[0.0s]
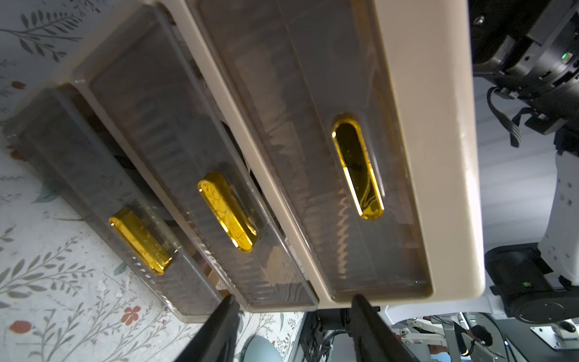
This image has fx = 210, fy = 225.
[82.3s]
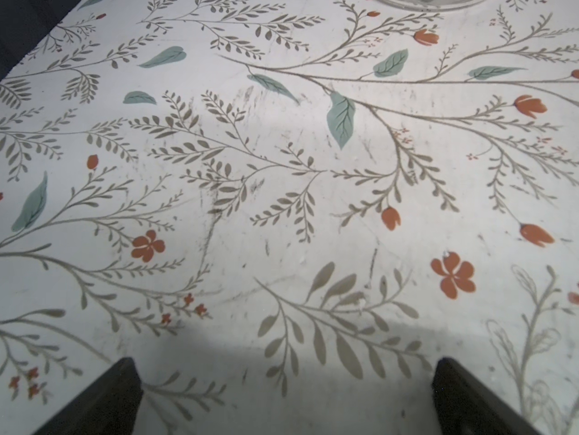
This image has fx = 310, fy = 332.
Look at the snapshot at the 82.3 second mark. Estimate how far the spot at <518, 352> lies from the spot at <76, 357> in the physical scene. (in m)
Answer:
0.156
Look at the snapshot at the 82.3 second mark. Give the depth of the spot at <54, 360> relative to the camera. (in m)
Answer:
0.115
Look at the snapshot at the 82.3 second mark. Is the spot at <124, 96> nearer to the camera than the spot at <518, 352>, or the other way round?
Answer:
spot at <518, 352>
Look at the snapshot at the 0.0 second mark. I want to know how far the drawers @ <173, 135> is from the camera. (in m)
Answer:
0.114
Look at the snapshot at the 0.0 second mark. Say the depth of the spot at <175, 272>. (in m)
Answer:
0.168
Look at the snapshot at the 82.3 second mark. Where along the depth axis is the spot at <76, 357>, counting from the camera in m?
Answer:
0.115
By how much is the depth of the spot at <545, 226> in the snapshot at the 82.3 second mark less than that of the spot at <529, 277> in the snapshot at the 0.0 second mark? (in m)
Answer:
0.175
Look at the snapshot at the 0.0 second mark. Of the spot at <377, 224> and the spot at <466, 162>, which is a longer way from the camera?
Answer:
spot at <377, 224>
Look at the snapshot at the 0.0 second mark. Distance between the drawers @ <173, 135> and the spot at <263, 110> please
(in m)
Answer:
0.053
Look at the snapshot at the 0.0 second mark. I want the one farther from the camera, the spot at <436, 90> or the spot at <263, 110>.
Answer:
spot at <263, 110>
